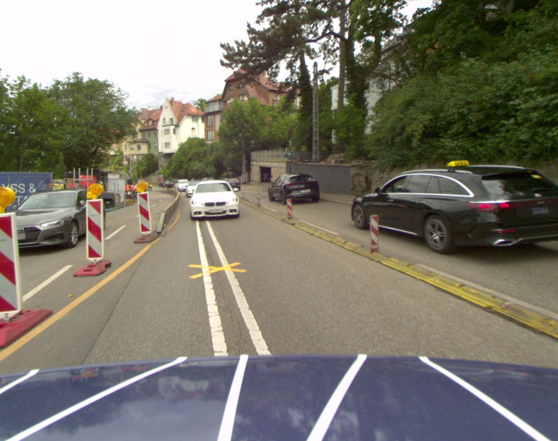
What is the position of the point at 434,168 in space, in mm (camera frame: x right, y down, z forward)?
(5223, -1844, 12396)

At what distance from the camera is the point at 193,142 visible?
7126 centimetres

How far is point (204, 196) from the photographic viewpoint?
13.4m

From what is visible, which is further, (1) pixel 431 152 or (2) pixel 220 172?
(2) pixel 220 172

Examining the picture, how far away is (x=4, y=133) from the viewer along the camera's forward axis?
17214mm

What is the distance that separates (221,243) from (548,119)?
798cm

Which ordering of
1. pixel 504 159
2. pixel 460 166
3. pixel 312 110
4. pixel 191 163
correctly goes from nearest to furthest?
pixel 504 159 < pixel 460 166 < pixel 312 110 < pixel 191 163

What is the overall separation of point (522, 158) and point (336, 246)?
5.50 m

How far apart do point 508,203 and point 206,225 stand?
905 centimetres

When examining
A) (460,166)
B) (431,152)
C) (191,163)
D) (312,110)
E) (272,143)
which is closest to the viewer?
(460,166)

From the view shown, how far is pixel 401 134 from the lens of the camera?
1315cm

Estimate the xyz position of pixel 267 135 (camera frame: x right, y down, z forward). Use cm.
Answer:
(-194, -1284, 5171)

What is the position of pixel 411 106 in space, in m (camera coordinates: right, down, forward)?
(4.55, -3.99, 12.31)

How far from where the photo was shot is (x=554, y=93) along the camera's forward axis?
8.04 m

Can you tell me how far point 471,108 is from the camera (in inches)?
398

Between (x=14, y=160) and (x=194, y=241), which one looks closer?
(x=194, y=241)

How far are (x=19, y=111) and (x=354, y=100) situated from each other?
20.9 m

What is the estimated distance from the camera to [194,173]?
223 ft

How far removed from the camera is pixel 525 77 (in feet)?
27.6

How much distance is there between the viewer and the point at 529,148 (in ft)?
29.5

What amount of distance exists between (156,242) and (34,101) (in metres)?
16.8

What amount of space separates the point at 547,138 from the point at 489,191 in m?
4.18

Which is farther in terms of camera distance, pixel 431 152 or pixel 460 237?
pixel 431 152
